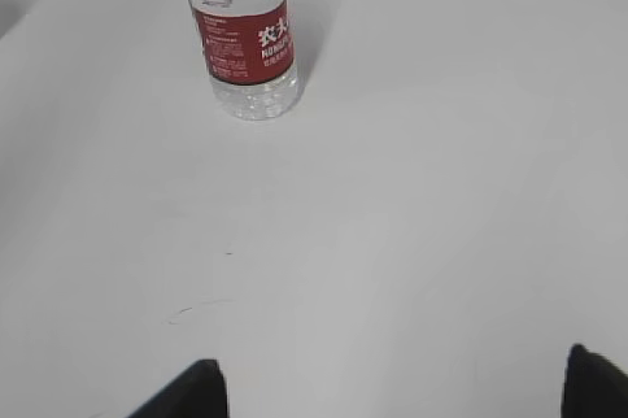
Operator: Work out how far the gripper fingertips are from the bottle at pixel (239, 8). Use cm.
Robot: 35.0
